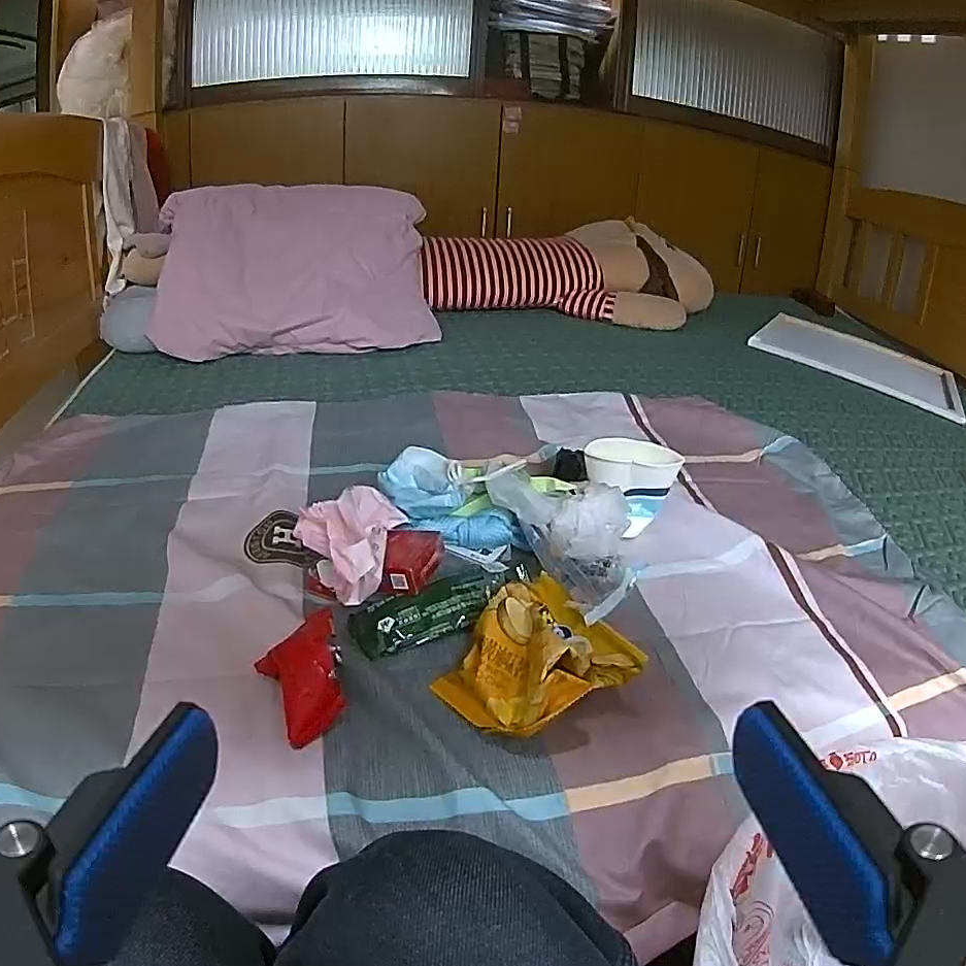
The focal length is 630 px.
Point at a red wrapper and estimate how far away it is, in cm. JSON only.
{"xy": [306, 676], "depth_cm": 37.8}
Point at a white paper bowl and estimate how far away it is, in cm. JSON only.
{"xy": [636, 476], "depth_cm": 55.5}
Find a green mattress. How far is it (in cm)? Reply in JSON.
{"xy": [860, 424], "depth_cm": 89.7}
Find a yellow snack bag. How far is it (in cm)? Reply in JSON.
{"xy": [534, 656], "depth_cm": 38.7}
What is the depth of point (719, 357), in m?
1.11
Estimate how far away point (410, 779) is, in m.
0.36
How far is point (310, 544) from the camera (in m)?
0.45
